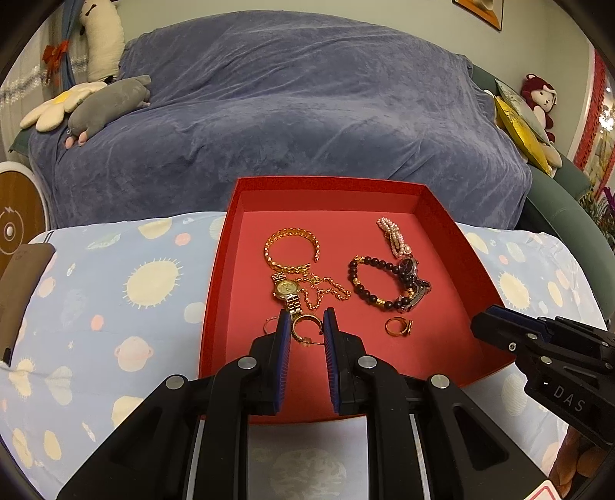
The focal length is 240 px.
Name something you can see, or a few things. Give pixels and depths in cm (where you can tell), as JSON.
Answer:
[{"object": "red tray", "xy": [454, 327], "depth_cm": 19.7}, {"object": "gold hoop earring", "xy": [304, 327]}]

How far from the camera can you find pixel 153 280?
206mm

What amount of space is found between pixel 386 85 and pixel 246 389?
1.172 m

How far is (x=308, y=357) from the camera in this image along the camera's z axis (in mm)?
176

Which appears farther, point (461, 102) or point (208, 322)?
point (461, 102)

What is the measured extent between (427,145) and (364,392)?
80.5 cm

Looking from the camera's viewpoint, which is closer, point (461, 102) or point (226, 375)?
point (226, 375)

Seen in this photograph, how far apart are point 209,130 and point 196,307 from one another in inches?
23.05

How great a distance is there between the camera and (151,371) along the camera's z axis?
146 millimetres

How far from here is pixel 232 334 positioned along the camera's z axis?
181 millimetres

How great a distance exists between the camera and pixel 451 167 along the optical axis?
67.3 cm

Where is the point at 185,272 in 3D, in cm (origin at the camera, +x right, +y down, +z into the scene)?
(-12.5, 1.4, 21.8)

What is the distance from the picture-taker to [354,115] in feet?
2.115

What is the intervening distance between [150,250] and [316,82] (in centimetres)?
92.8

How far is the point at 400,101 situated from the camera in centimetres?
81.4

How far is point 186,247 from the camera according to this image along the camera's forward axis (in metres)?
0.241

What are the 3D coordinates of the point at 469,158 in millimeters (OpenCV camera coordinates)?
(584, -365, 666)

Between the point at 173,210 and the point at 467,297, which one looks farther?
the point at 173,210
